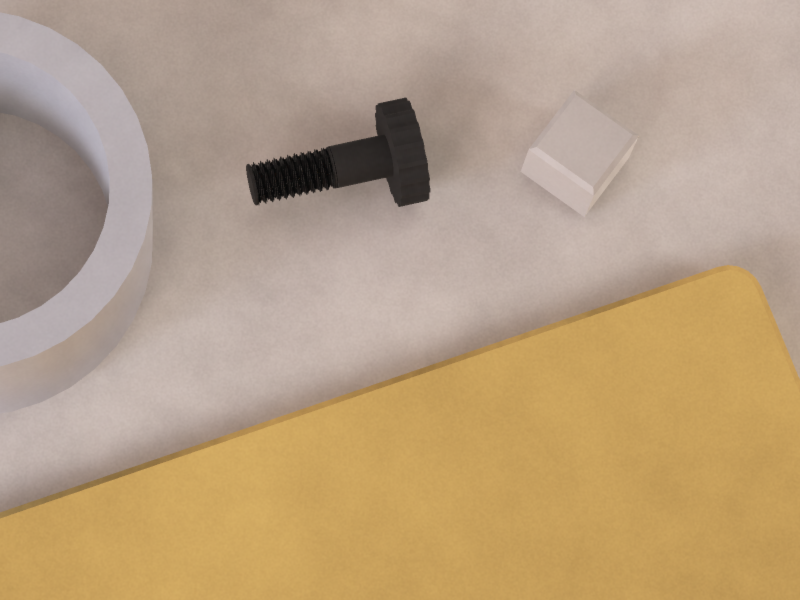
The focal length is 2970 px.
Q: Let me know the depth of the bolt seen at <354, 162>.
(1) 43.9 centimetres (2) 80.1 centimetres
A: 2
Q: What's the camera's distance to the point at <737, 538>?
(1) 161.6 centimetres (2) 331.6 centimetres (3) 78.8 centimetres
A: 3
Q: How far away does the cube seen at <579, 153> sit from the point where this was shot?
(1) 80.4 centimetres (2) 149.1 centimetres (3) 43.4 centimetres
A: 1
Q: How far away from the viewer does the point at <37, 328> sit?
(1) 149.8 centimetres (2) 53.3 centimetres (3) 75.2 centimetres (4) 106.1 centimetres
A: 3
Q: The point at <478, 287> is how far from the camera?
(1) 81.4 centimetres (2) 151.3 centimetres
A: 1
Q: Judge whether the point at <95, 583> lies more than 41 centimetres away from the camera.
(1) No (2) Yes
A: 2
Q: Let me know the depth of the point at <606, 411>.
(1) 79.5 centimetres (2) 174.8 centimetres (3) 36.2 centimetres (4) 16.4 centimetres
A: 1
